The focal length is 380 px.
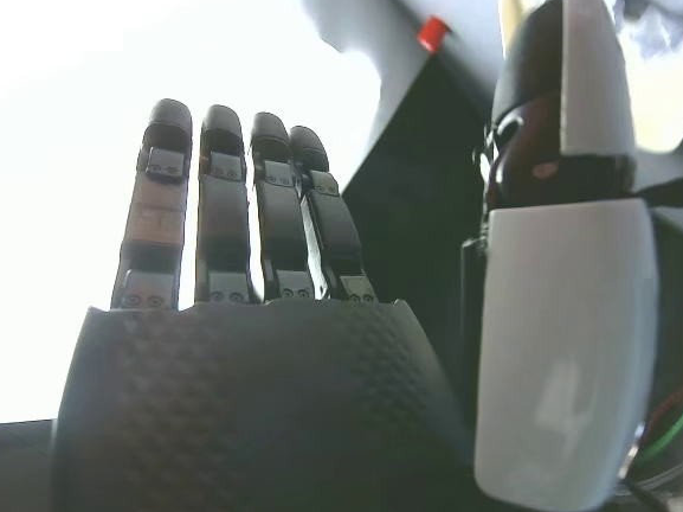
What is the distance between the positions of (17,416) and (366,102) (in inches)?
28.44

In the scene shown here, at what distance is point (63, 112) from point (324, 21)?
33.7cm

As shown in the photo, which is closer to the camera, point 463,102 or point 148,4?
point 148,4

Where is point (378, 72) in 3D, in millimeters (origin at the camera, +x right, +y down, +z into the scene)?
(54, -270, 569)

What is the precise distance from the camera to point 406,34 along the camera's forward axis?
1.830ft

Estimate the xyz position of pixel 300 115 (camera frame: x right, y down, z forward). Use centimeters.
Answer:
(-5.9, -20.0, 55.2)

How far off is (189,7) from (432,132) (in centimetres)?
41.8

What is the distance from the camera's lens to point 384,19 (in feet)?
1.751

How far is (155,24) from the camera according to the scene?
0.436 metres

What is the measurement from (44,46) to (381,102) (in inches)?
16.67

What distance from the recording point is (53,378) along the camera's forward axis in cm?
55.5

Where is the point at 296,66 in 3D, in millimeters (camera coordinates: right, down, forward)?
(-61, -254, 521)

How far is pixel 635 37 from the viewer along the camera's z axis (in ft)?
0.791

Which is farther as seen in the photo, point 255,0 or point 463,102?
point 463,102

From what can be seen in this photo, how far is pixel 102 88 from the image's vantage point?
0.442m

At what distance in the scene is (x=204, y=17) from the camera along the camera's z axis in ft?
1.480

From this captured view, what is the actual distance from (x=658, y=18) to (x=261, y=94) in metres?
0.432

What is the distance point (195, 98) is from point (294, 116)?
132mm

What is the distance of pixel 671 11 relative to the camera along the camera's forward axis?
223 mm

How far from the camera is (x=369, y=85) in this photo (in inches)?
22.57
